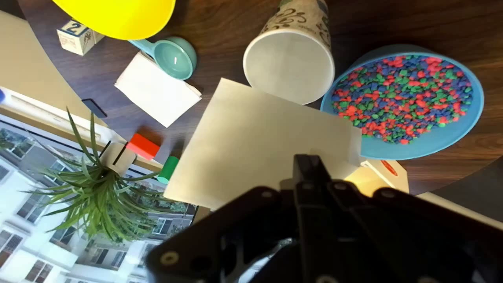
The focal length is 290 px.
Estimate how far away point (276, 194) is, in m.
0.12
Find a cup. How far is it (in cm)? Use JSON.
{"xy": [289, 66], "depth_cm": 28.9}
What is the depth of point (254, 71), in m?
0.29
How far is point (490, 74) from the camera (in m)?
0.35
